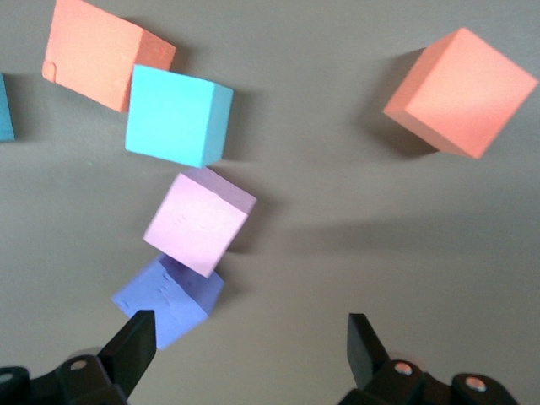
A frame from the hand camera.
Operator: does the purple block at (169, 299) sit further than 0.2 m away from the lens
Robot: Yes.
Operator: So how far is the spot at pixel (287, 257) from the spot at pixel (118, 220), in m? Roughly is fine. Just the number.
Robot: 0.17
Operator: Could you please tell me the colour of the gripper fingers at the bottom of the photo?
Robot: Black
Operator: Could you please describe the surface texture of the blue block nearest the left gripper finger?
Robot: Slightly dented and pitted
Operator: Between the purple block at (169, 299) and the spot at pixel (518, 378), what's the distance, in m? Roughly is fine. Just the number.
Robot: 0.35
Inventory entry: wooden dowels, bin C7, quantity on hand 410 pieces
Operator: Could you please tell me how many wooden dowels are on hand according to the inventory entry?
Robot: There are 410 wooden dowels on hand.
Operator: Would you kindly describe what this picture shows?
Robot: Several coloured blocks in orange, turquoise, pink and blue lie on a plain grey surface, with two dark gripper fingers visible at the bottom edge.
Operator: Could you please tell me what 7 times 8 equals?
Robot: 56
